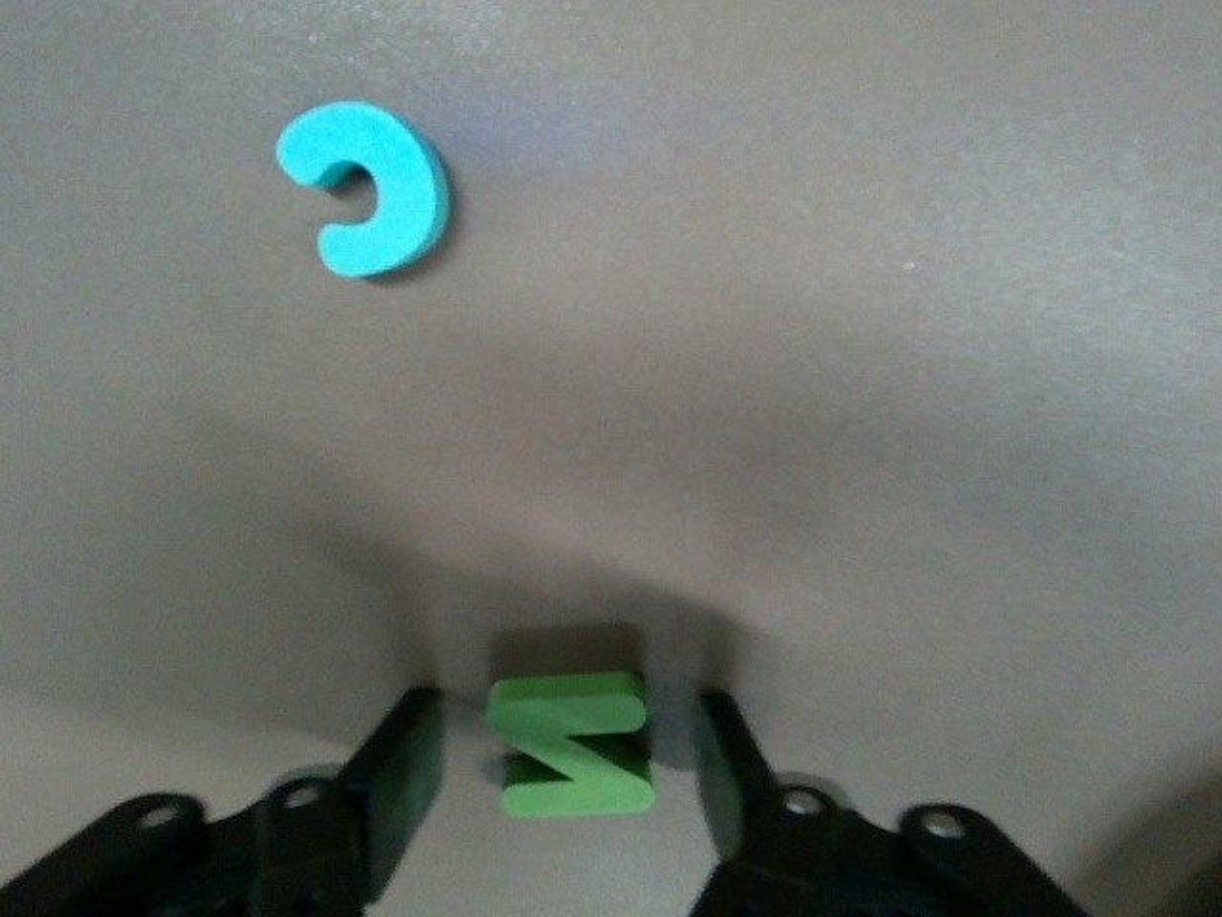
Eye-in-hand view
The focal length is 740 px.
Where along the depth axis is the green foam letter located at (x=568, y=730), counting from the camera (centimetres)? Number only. 14.5
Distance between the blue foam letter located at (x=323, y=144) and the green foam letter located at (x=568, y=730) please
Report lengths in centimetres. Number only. 11.1
